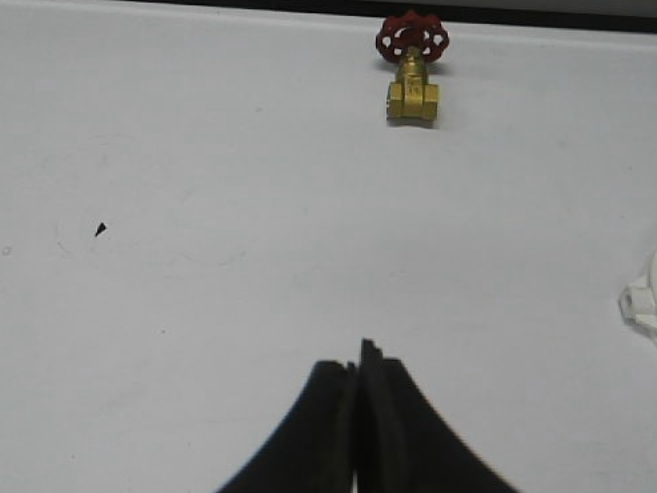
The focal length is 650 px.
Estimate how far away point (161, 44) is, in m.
0.501
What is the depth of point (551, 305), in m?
0.377
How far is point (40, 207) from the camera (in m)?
0.399
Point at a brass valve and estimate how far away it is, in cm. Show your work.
Location: (412, 39)
Edges: (407, 117), (414, 12)
Apparent span = sqrt((414 - 407)^2 + (117 - 12)^2) = 105 px
Actual span ≈ 7.4 cm
Distance from the camera = focal length * actual span / apparent span = 650 * 7.4 / 105 = 45.8 cm
